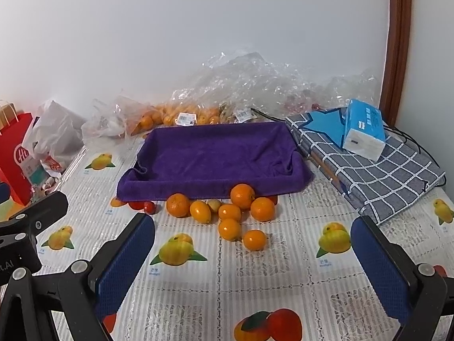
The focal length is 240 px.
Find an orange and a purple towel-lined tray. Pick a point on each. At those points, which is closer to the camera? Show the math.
Orange: at (242, 195), depth ≈ 39.5 cm
Purple towel-lined tray: at (196, 161), depth ≈ 51.9 cm
Comparison: 39.5 < 51.9
Closer to the camera: orange
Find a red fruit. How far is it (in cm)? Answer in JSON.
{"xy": [148, 206], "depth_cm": 39.5}
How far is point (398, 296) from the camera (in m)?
0.061
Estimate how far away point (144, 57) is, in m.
0.648
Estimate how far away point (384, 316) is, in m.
0.227
